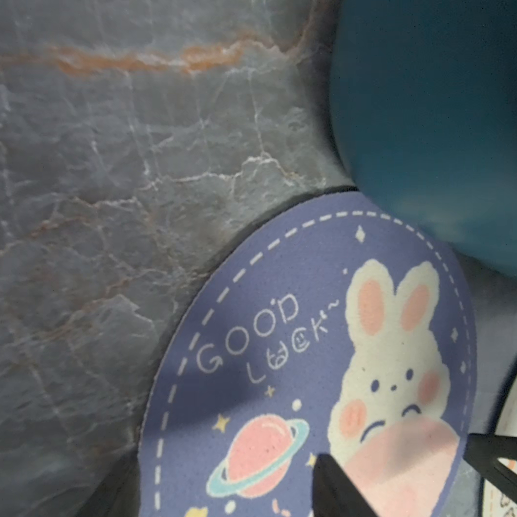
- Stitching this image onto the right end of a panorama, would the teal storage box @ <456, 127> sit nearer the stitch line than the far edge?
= no
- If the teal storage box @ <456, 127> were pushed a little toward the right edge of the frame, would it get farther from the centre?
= yes
